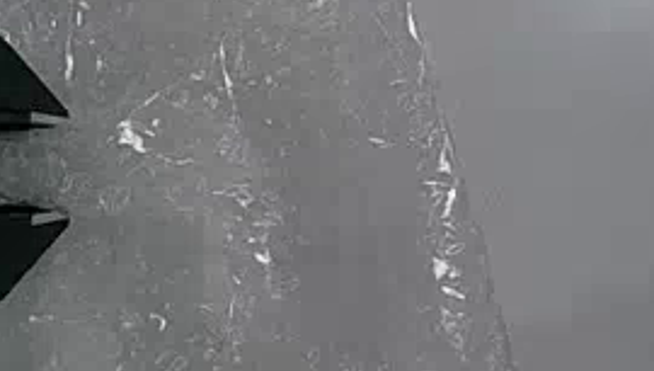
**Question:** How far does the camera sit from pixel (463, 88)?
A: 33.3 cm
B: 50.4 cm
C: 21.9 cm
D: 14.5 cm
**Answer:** C

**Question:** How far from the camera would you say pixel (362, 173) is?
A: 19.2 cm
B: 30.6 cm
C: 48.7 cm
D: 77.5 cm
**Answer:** A

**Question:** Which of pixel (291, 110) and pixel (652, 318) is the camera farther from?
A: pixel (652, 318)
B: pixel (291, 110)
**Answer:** A

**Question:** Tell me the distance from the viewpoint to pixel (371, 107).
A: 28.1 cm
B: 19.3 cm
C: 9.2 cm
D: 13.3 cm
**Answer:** B

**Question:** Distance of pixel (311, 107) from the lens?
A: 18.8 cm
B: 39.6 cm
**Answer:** A

